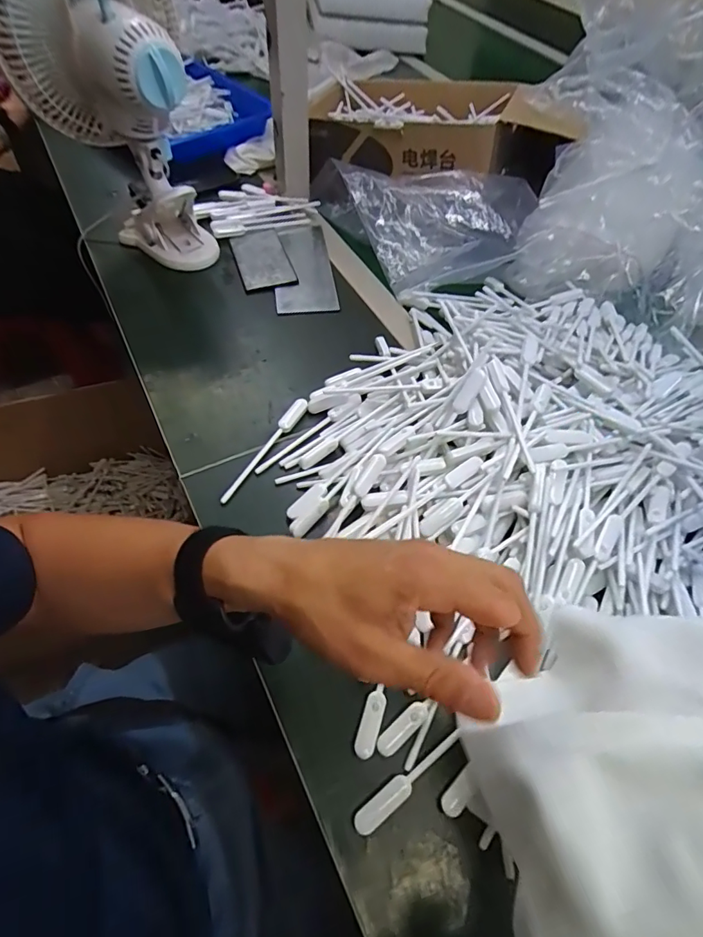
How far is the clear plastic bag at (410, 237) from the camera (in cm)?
69.9
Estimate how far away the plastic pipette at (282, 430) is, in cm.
49.4
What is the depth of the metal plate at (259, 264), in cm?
67.7
